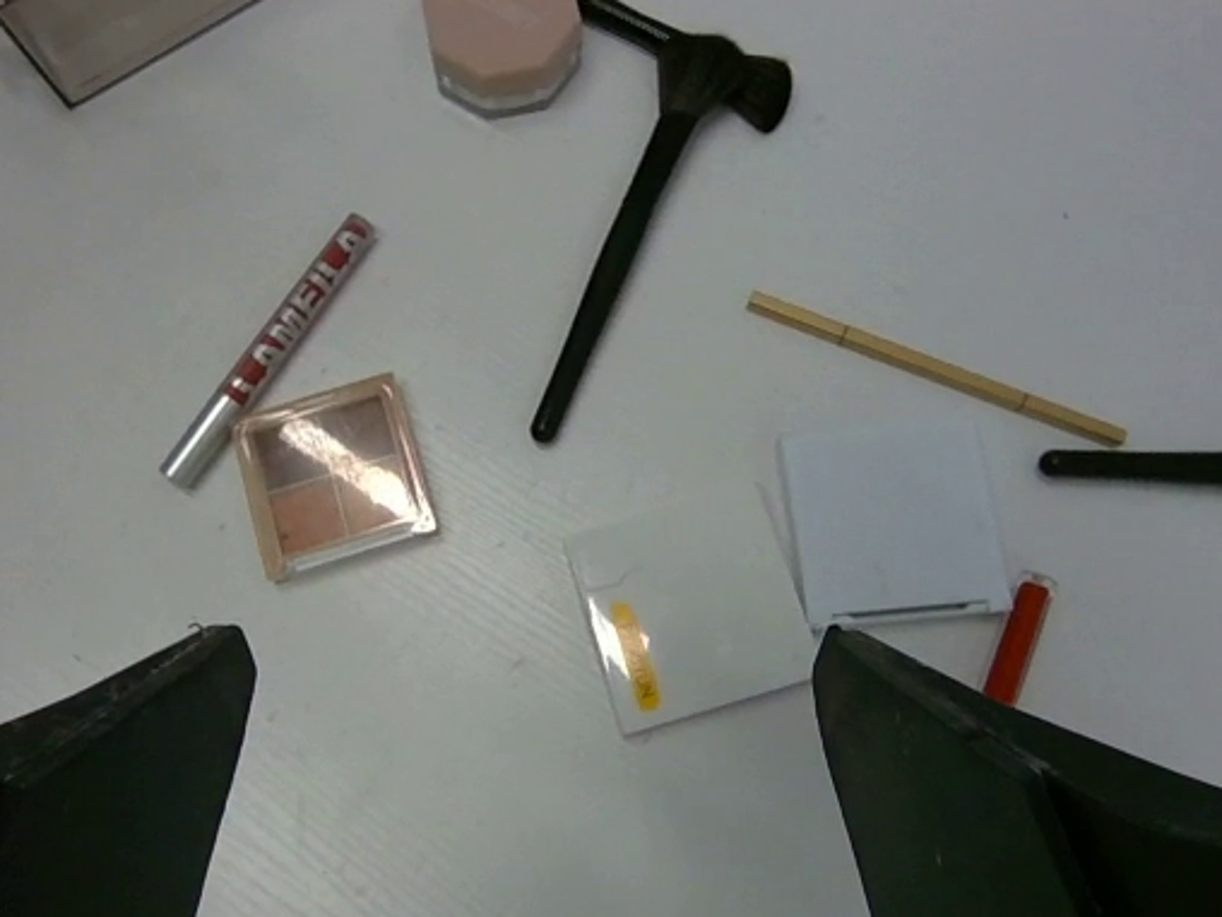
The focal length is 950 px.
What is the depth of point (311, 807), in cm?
34.4
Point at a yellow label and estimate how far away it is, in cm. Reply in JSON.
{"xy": [633, 643], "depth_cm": 34.3}
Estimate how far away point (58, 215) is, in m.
0.408
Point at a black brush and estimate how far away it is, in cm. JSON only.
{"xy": [703, 71], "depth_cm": 39.2}
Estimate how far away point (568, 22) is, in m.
0.386
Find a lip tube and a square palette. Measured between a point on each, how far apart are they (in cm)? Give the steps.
Lip tube: at (354, 239), depth ≈ 38.8 cm
Square palette: at (328, 458), depth ≈ 37.0 cm
Offset in the image plane ≈ 9.1 cm
Depth offset = 38.8 - 37.0 = 1.8 cm
Total distance = sqrt(offset in the image plane^2 + depth offset^2) = sqrt(9.1^2 + 1.8^2) = 9.3 cm
